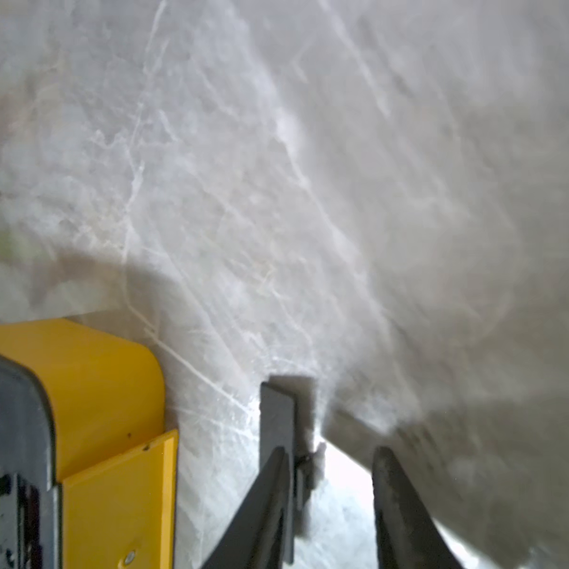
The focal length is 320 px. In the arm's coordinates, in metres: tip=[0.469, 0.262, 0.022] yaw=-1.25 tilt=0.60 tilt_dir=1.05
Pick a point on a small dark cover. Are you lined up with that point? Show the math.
Small dark cover: at (277, 418)
Where the gripper would land if lowered straight down: (343, 449)
Offset right in the image ≈ -0.023 m
Offset up in the image ≈ 0.006 m
Image right, in the arm's axes = (cos(yaw), sin(yaw)) = (cos(-1.25), sin(-1.25)) = (0.315, -0.949)
Image up, in the arm's axes = (-sin(yaw), cos(yaw)) = (0.949, 0.315)
Move = offset right × image right + offset up × image up = -0.023 × (0.315, -0.949) + 0.006 × (0.949, 0.315) = (-0.002, 0.024) m
Target = tip + move = (0.469, 0.262) + (-0.002, 0.024) = (0.467, 0.286) m
Distance to move = √((-0.002)² + 0.024²) = 0.024 m
Lined up (within 0.02 m)? 0.024 ≥ 0.02, so no
